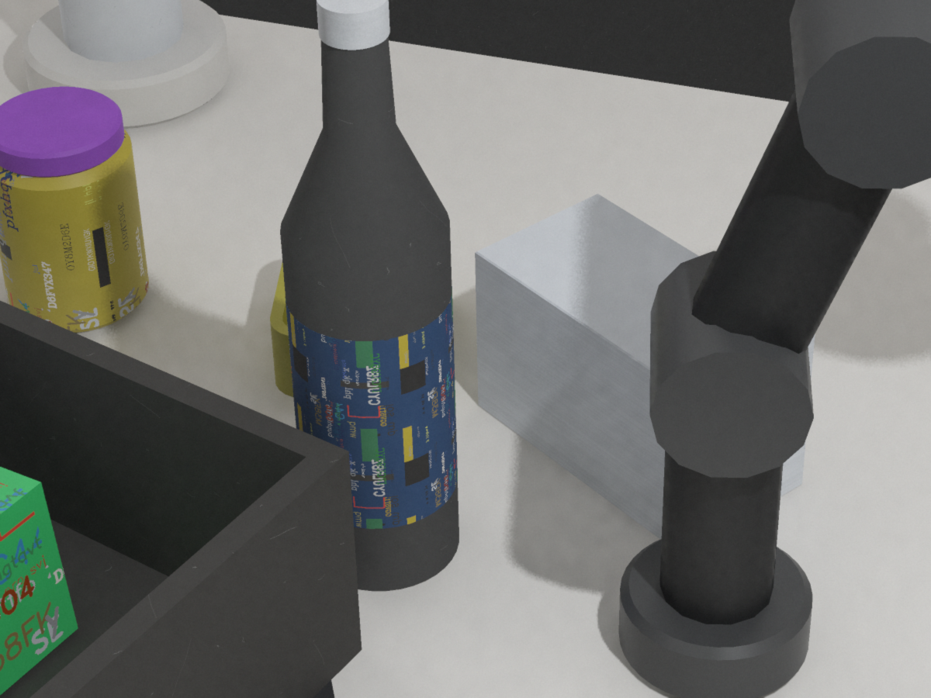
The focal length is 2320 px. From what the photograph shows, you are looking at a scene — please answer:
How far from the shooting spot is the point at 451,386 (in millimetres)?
1077

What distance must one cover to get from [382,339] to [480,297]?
165mm

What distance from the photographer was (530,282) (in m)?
1.15

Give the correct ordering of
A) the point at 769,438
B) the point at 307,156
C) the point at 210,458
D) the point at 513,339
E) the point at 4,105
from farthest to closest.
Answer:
the point at 307,156, the point at 4,105, the point at 513,339, the point at 210,458, the point at 769,438

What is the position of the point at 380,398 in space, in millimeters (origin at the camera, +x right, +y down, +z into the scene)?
(-38, 22, 1047)

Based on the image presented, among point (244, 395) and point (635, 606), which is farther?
point (244, 395)

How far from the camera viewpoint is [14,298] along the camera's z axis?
1289 millimetres

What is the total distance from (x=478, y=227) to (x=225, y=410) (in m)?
0.36

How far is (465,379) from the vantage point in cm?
125.0

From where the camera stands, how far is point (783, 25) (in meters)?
3.13

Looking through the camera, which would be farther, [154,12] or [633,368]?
[154,12]

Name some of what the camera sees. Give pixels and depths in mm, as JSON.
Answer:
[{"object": "jar", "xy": [70, 209], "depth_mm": 1237}]

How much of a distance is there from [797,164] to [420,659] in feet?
1.04

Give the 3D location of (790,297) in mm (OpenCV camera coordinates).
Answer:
(131, -21, 934)

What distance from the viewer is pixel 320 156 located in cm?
100.4

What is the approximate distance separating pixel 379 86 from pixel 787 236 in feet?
0.61

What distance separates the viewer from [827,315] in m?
1.29

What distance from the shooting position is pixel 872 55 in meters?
0.85
